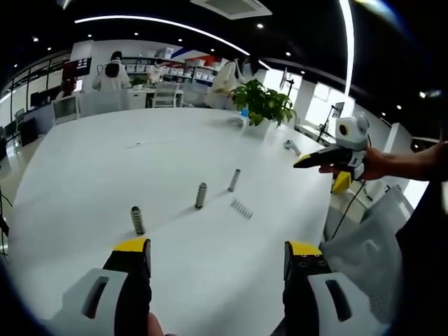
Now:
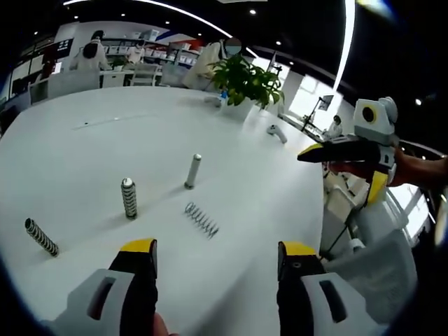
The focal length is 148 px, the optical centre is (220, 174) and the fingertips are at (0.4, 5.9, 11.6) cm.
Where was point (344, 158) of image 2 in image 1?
[328, 163]
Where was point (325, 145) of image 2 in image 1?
[312, 155]
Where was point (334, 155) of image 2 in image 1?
[320, 162]
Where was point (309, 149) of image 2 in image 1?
[301, 159]
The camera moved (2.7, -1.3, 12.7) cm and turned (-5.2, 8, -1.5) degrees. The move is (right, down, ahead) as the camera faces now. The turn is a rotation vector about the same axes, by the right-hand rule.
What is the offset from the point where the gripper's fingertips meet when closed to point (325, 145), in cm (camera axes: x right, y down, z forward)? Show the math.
Same point in image 1: (312, 155)
Lens distortion: too large to triangulate
Estimated depth: about 18.8 cm
Right of the camera: about 16.5 cm
Down from the camera: about -4.6 cm
Offset = (right, down, depth) - fingertips = (16.5, -4.6, 18.8) - (0.4, 5.9, 11.6) = (16.1, -10.5, 7.2) cm
Between the fingers? no
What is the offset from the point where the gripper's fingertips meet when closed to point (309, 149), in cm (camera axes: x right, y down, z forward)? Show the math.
Same point in image 1: (301, 159)
Lens distortion: too large to triangulate
Estimated depth: about 19.7 cm
Right of the camera: about 13.7 cm
Down from the camera: about -3.9 cm
Offset = (right, down, depth) - fingertips = (13.7, -3.9, 19.7) - (0.4, 5.9, 11.6) = (13.3, -9.8, 8.1) cm
Between the fingers? no
